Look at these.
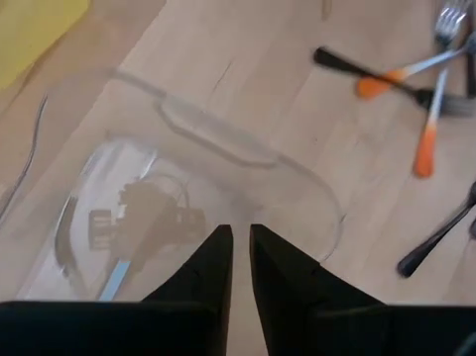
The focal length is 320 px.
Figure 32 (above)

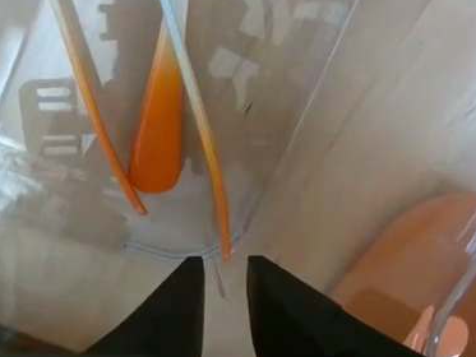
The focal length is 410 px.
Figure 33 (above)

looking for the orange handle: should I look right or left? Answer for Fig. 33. Left.
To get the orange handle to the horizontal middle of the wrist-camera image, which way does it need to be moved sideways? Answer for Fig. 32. Left.
